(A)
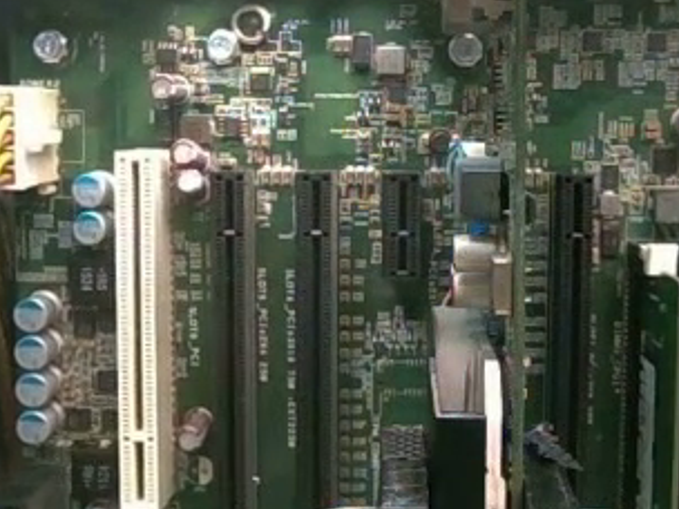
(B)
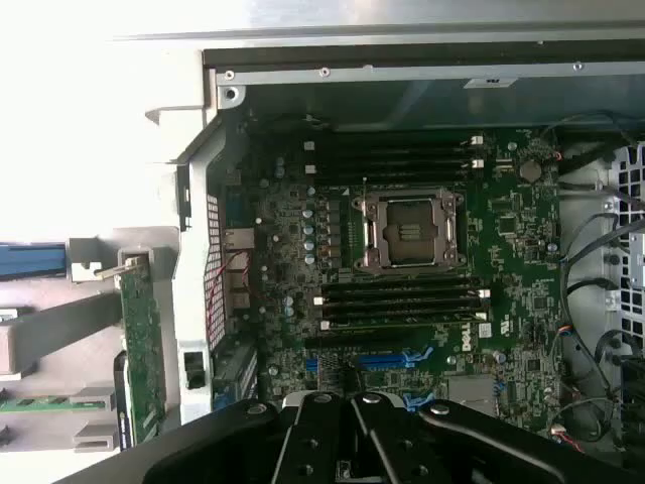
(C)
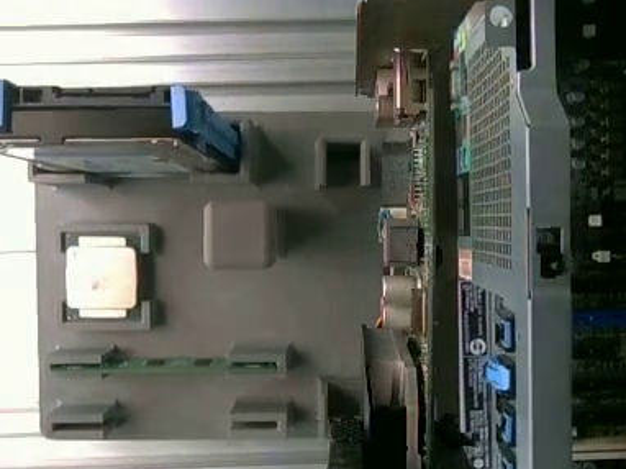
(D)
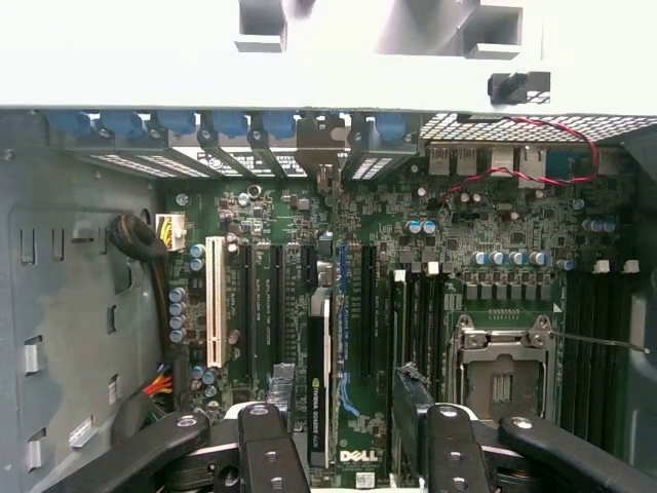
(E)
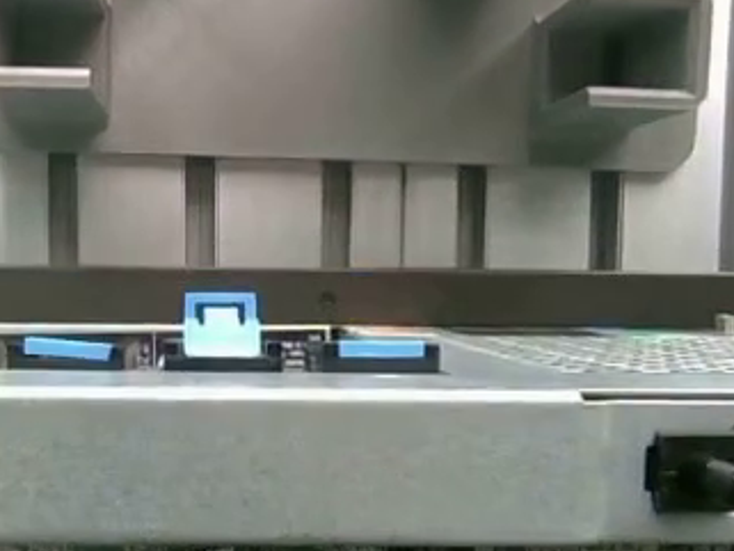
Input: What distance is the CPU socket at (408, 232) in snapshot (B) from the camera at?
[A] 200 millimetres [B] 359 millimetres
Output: B
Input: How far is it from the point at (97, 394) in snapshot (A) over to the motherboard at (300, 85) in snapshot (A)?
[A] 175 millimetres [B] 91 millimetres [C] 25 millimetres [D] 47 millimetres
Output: B
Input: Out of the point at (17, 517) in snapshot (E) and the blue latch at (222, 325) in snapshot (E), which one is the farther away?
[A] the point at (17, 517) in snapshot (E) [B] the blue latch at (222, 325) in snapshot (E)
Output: B
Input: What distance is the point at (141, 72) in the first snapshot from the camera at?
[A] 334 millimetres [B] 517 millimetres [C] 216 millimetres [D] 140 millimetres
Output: C
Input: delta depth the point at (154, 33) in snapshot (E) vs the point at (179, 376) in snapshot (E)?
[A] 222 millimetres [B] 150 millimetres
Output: B
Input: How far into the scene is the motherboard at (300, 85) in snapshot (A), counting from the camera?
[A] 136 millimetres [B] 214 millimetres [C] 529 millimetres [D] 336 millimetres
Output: B
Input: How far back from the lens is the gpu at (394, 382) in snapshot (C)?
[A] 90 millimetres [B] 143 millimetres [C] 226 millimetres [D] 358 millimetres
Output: B
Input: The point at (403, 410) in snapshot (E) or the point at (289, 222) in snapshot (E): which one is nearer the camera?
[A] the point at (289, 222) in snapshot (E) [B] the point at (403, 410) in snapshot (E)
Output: B
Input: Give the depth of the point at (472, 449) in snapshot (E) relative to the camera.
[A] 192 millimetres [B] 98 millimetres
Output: B
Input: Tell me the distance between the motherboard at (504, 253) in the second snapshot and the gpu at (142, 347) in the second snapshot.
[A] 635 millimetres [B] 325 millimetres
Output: B
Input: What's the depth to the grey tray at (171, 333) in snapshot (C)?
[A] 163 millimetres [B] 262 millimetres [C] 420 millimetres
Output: C
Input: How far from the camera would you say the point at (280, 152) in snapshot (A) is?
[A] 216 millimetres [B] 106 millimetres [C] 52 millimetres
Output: A
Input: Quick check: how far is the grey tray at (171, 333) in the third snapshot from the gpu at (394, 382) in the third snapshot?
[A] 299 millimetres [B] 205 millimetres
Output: A
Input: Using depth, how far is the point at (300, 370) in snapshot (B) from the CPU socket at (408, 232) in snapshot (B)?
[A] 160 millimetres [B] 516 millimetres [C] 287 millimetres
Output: A
